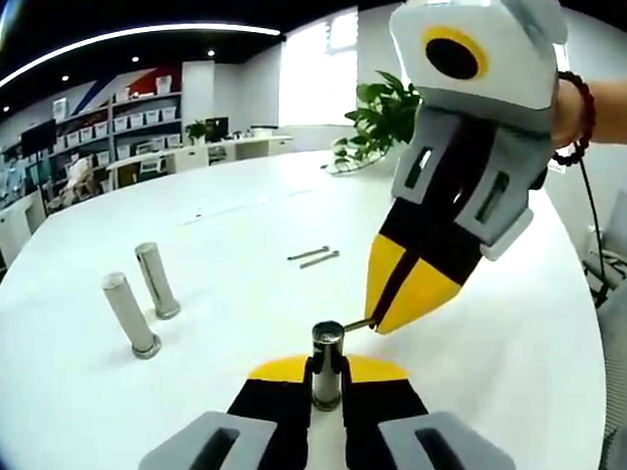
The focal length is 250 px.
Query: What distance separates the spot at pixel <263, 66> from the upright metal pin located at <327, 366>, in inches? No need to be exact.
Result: 206 inches
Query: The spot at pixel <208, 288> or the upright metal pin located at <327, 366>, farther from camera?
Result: the spot at pixel <208, 288>
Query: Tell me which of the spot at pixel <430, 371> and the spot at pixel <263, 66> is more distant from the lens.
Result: the spot at pixel <263, 66>
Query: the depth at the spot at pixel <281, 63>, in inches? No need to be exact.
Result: 144 inches
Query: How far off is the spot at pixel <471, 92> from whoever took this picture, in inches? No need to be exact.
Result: 3 inches
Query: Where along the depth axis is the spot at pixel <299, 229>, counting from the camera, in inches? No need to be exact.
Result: 14 inches
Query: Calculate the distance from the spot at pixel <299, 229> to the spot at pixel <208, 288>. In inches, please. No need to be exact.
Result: 6 inches
